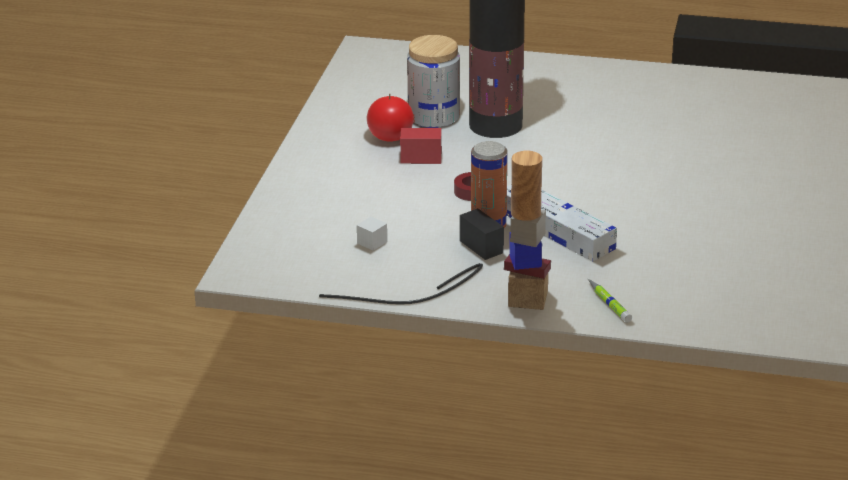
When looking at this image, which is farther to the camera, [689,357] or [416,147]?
[416,147]

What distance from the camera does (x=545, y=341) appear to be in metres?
2.51

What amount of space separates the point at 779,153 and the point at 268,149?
1.57 meters

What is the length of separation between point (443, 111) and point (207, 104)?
4.936ft

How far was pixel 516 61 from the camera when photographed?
290.5 cm

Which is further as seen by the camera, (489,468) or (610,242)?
(489,468)

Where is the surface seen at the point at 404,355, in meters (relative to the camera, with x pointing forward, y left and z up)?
(3.486, 0.037, -0.221)

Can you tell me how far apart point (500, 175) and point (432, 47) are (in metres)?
0.37

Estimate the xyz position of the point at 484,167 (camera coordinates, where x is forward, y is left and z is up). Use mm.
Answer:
(2648, -88, 105)

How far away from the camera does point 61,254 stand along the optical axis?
3808 mm

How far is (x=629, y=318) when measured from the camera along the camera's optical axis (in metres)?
2.51

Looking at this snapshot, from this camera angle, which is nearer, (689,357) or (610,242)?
(689,357)

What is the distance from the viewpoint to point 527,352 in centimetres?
348.9

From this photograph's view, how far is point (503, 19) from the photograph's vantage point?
2854mm

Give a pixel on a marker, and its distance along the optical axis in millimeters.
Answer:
(611, 302), 2535 millimeters

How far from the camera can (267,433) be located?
3.29 metres

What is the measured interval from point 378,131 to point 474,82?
0.569 ft

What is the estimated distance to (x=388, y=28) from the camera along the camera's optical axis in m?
4.72

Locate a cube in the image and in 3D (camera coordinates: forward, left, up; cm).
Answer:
[527, 291], at (252.9, -14.4, -7.1)
